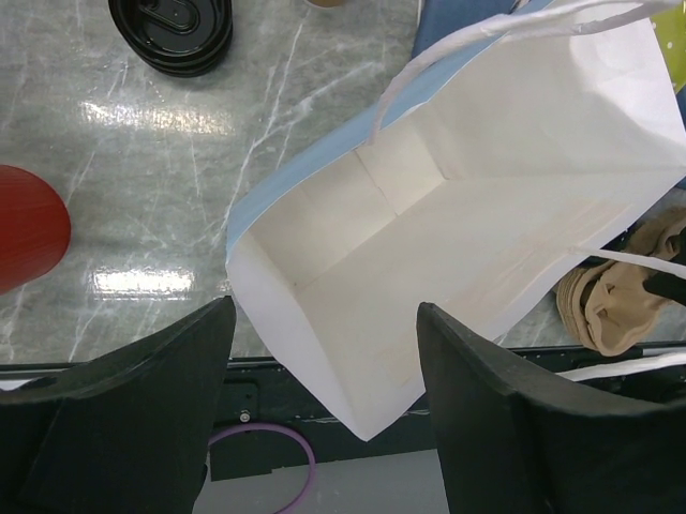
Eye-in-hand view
How far apart, point to point, are the surface at x=120, y=481 and the surface at x=447, y=437?
A: 0.035 m B: 0.075 m
Answer: B: 0.075 m
Of the two, the surface at x=447, y=437 and the surface at x=319, y=248, which is closest to the camera?
A: the surface at x=319, y=248 B: the surface at x=447, y=437
Answer: B: the surface at x=447, y=437
How far is the surface at x=197, y=164 from me, looking through this camera?
A: 0.639 m B: 0.400 m C: 0.251 m D: 0.158 m
Answer: B: 0.400 m
What's the distance to the surface at x=34, y=328 from the camera position?
A: 0.668 m B: 0.391 m
Answer: B: 0.391 m
From the camera, how far is the surface at x=120, y=481?
A: 0.075 m B: 0.047 m
Answer: A: 0.075 m
